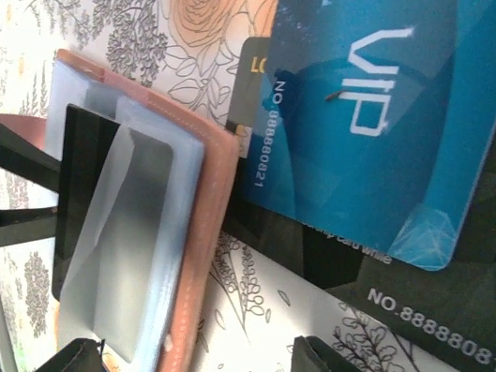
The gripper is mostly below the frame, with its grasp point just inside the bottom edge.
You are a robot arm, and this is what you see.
What lateral offset separates the blue VIP card at column 391, row 63 from the gripper's fingertips? No need to be exact.
right 4 cm
What distance is the blue VIP card at column 391, row 63 from the camera at? No need to be exact.
8 cm
wrist cam says up or down from the gripper's centerline for the blue VIP card at column 391, row 63?
up
